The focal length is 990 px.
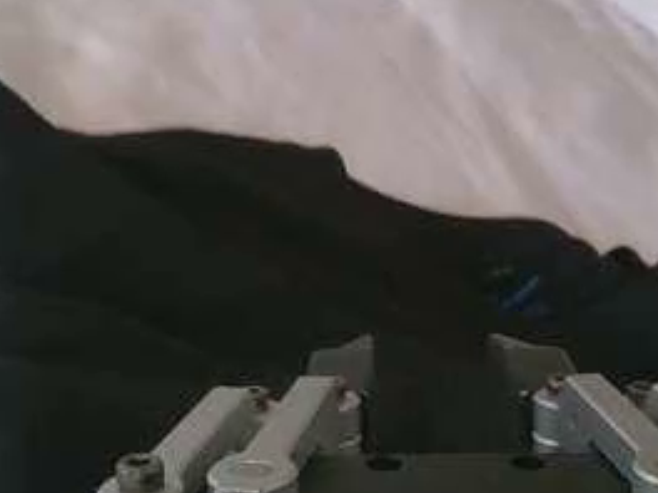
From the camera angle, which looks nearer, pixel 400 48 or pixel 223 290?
pixel 223 290

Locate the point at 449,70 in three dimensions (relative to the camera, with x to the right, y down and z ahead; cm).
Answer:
(8.2, -11.9, 65.5)

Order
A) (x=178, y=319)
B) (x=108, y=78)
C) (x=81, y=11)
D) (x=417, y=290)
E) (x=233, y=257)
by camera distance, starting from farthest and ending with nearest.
(x=81, y=11) > (x=108, y=78) > (x=417, y=290) > (x=233, y=257) > (x=178, y=319)

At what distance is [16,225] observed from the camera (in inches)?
11.77

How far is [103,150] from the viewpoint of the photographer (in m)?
0.368

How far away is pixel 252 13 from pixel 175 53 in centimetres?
12.0

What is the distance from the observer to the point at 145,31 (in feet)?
1.681

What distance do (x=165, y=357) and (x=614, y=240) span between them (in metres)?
0.309

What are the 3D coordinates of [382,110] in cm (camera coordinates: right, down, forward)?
(3.0, -7.6, 54.6)

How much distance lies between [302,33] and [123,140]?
9.87 inches

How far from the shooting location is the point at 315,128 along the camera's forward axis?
1.607 ft

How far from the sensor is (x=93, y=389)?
0.843ft

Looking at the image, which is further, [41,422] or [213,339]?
[213,339]

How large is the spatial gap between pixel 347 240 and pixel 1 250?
148 millimetres

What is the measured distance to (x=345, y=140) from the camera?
489mm

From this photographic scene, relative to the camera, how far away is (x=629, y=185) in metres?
0.593

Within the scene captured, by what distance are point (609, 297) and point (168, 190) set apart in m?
0.195

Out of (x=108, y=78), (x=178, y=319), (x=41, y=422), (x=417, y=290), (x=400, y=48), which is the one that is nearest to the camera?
(x=41, y=422)

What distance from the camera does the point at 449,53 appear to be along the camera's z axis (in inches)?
27.15

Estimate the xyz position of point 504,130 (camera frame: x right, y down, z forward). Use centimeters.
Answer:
(10.8, -7.1, 59.6)

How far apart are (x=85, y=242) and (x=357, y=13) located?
431 mm

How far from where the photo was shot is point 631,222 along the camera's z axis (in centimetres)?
54.9

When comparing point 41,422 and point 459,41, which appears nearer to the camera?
point 41,422
